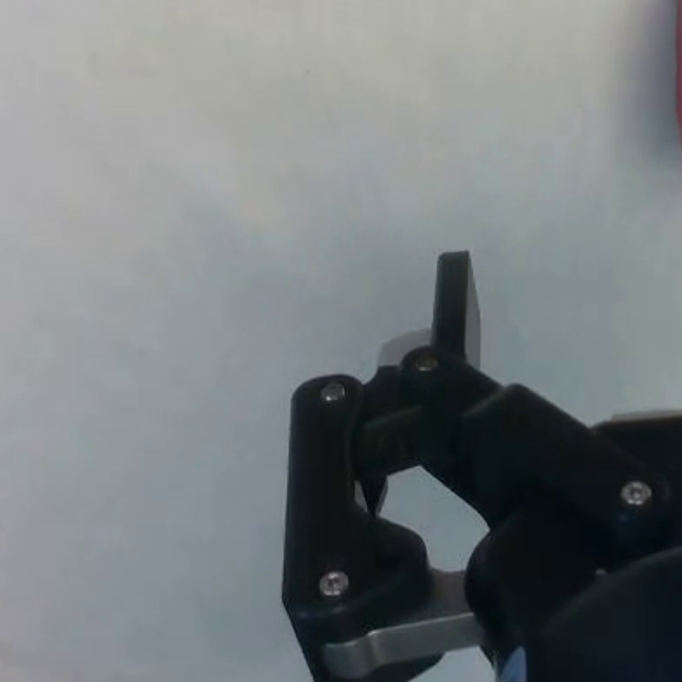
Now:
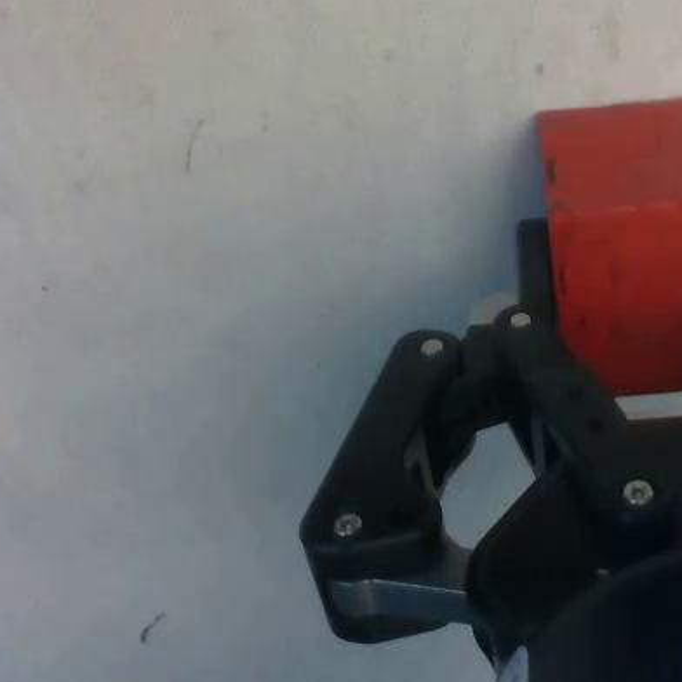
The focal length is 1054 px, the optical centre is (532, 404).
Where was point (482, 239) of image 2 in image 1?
[648, 54]
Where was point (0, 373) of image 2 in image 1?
[258, 145]
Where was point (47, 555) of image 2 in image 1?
[266, 318]
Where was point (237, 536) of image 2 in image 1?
[416, 317]
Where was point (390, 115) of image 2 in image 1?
out of view
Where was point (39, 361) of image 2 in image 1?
[289, 137]
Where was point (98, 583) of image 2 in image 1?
[301, 349]
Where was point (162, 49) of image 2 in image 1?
out of view
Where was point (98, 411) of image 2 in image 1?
[326, 187]
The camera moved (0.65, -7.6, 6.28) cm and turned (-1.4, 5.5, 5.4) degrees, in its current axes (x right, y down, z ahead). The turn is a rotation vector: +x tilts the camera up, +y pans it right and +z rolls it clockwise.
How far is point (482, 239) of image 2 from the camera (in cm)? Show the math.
Same point in image 1: (648, 54)
Lens distortion: small
With the camera's turn undone = (648, 54) rotated by (1.4, -5.5, -5.4) degrees = (512, 22)
Shift in y = 22 − 239 = -217 px
Pixels from centre = 22 − 404 = -382 px
Depth = (focal length × move down − pixels from centre × move ahead) / shift = (1054 × (-7.6) − (-382) × 6.28) / (-217) = (-8010.4 − (-2398.96)) / (-217) = -5611.44 / (-217) = 25.9 cm
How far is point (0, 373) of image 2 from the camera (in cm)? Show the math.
Same point in image 1: (258, 145)
Lens distortion: too large to triangulate
Estimated depth ≈ 27.9 cm
